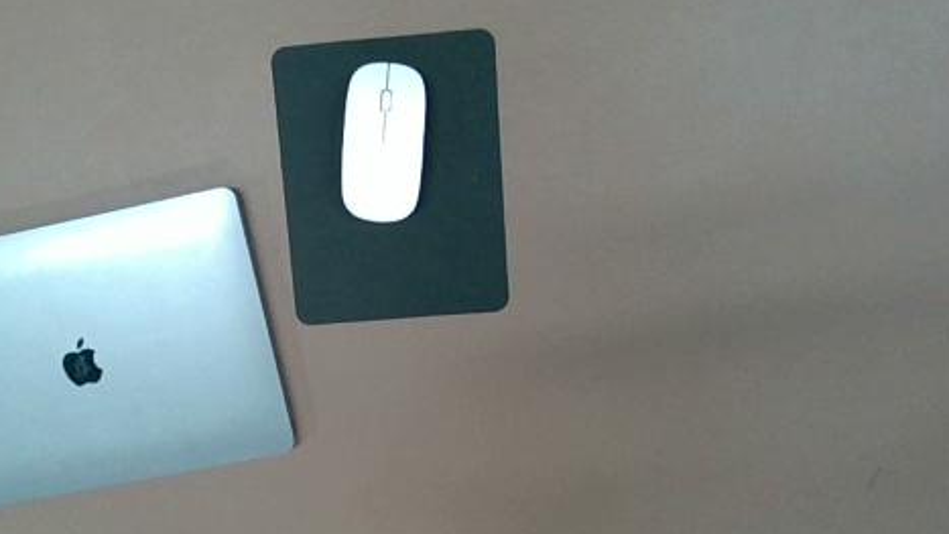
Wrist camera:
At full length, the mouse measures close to 0.114m.
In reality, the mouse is 0.057m wide.
